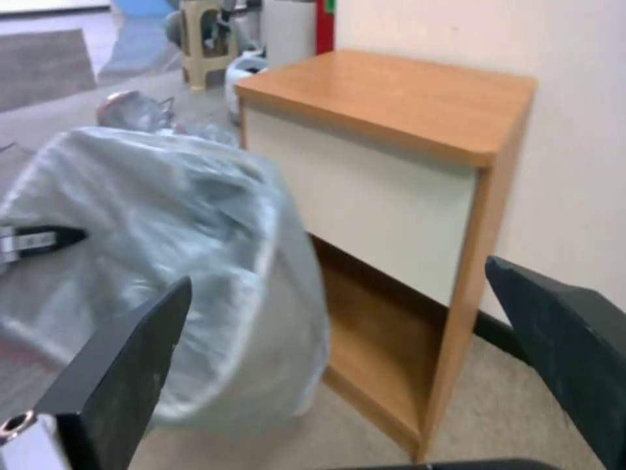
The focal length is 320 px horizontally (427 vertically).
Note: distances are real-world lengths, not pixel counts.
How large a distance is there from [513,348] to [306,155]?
577 mm

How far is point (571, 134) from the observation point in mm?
549

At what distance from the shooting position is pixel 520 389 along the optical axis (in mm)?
649

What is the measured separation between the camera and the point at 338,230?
19.45 inches

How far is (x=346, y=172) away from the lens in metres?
0.44

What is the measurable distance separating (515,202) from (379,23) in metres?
0.39

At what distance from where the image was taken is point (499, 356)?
0.71 meters

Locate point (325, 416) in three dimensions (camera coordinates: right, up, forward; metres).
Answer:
(0.021, -0.262, 0.612)

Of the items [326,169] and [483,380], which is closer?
[326,169]

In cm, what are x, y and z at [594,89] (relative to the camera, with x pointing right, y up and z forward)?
(45.2, 17.8, 51.2)

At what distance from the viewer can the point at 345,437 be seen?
585 millimetres

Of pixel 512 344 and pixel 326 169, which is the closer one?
pixel 326 169

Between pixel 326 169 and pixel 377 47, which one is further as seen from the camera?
pixel 377 47

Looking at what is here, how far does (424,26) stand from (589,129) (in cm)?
31.6

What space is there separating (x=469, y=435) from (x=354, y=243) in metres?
0.36

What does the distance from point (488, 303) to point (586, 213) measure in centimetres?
22.5

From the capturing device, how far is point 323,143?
44.9 centimetres

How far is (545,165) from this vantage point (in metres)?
0.59

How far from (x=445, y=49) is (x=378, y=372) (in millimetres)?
485

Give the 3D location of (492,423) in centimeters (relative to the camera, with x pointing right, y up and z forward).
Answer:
(33.9, -26.8, 60.1)

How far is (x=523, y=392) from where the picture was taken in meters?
0.65
